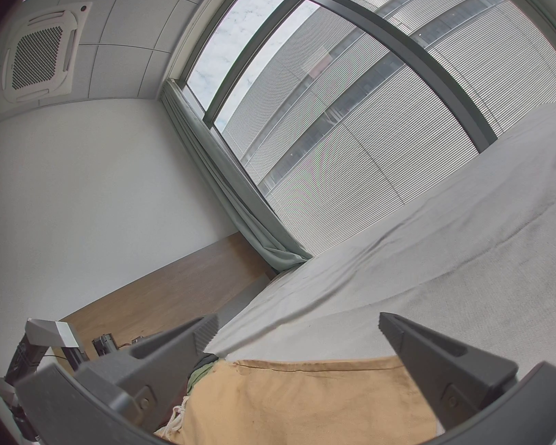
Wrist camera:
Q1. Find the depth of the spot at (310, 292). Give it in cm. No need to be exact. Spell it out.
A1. fifty-seven centimetres

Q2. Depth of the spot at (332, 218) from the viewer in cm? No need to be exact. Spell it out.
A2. one hundred nine centimetres

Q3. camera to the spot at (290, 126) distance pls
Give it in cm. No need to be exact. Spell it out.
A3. one hundred twelve centimetres

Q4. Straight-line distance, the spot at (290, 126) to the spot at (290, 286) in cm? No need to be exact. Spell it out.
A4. one hundred centimetres

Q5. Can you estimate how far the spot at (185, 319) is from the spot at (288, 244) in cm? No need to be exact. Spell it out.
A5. eighty centimetres

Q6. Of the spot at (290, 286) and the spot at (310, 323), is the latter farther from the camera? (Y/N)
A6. N

